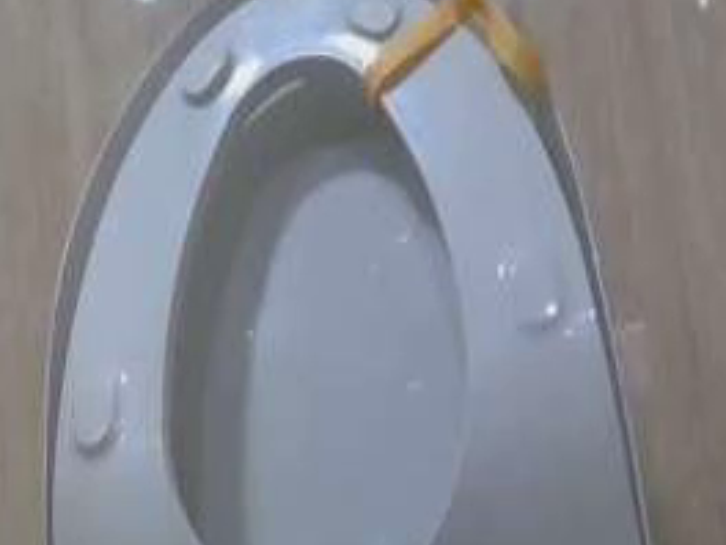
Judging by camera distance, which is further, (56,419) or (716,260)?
(716,260)

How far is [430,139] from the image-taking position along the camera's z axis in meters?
0.595

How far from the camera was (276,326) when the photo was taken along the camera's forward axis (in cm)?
66.1

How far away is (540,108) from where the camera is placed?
58.3 cm

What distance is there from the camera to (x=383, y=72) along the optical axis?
2.037 feet

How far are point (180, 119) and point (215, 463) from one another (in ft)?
0.629

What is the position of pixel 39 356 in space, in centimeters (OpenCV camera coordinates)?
(-34.8, 7.0, 97.6)

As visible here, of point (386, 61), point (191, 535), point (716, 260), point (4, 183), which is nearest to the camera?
point (191, 535)

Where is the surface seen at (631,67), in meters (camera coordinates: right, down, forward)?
(0.264, -0.150, 0.879)

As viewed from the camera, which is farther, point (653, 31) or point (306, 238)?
point (653, 31)

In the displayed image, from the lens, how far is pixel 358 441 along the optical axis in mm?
617

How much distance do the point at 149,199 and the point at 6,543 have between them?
1.436ft

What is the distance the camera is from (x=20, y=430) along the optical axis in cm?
96.1

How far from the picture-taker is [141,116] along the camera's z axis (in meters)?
0.703

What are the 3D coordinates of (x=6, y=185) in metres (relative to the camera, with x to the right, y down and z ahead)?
(-0.394, -0.070, 1.019)

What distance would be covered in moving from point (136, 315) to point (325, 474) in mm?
153

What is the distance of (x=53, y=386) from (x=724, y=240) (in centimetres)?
59.4

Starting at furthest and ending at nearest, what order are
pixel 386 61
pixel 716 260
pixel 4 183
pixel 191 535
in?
pixel 4 183, pixel 716 260, pixel 386 61, pixel 191 535

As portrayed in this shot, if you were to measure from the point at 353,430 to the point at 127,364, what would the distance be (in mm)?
155

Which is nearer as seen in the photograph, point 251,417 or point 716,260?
point 251,417

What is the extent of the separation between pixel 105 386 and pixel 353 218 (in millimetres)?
198

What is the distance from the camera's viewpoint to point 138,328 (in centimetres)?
60.9

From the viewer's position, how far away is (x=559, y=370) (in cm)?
49.7
